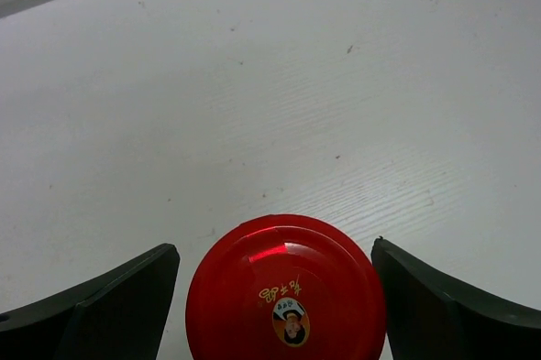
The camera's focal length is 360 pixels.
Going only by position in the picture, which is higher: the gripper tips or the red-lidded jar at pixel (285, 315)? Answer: The gripper tips
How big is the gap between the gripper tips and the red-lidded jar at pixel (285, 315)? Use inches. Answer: Roughly 1.5 inches
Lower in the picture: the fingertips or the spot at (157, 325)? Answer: The spot at (157, 325)
